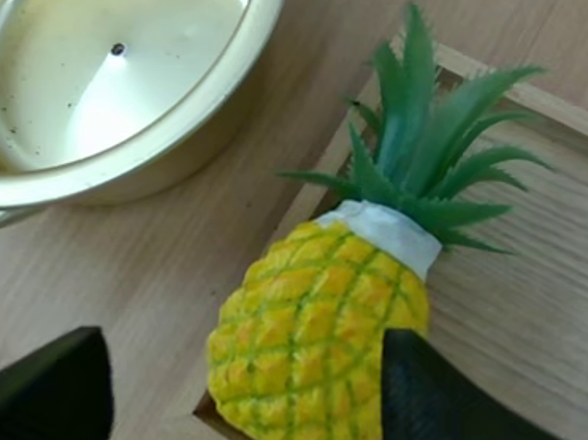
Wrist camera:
Who's farther from the camera here, pixel (332, 190) or the leaves at (430, 141)? pixel (332, 190)
Tell me how far into the scene pixel (114, 263) sits, measured from the camera. (Unit: m) 0.240 m
From the camera, how far is the pineapple at (317, 342), in m? 0.156 m
Estimate the distance from the camera to pixel (214, 334). (Unit: m) 0.175 m
camera to pixel (178, 189) distance pls
(Unit: m) 0.244 m
Give me the range from the camera to pixel (72, 59). (Unit: m) 0.260 m
Determine whether pixel (11, 135) is located at a distance greater than 0.1 m from the camera. yes
Using depth, how far is pixel (214, 334) from the leaves at (430, 141), in m? 0.083 m
